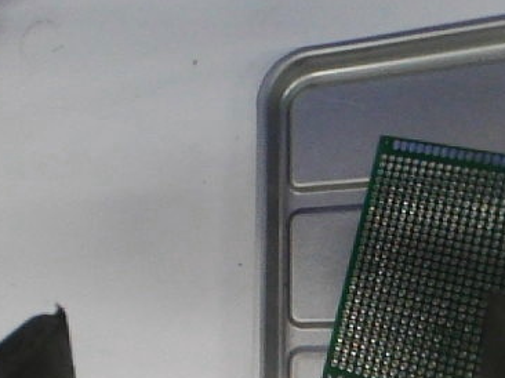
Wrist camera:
left or right for the green perforated circuit board located at (x=454, y=282)
Answer: right
From this vantage point, how far off is the green perforated circuit board located at (x=454, y=282)? Report lengths in inches. Round it.
Answer: approximately 8 in
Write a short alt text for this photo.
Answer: A green perforated circuit board rests on a silver-grey tray on a white surface.
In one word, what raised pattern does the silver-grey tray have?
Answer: Ribs
how far the silver-grey ribbed tray located at (x=282, y=131) from gripper fingers
Report lengths in inches. Round it.
Answer: approximately 5 in
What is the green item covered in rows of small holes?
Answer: A perforated circuit board
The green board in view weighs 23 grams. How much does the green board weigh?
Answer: The green board weighs 23 grams.
